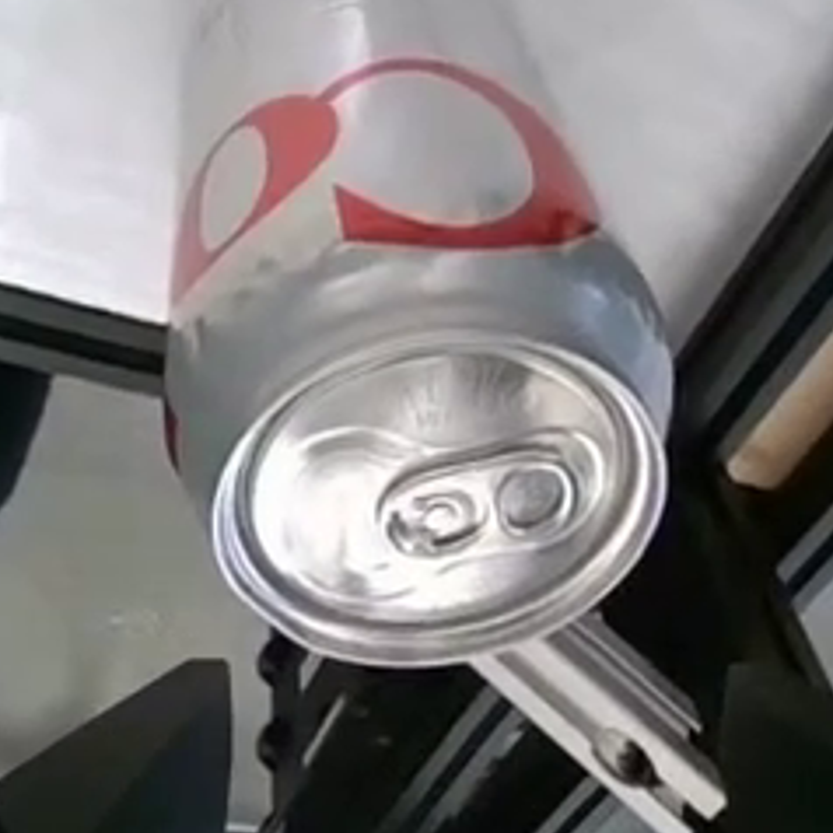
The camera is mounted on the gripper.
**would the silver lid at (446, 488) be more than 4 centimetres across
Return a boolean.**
true

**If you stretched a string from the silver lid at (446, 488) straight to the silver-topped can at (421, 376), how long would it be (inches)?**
0.6 inches

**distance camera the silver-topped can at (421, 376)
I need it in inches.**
4.9 inches

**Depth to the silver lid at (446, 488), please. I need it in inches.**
5.3 inches

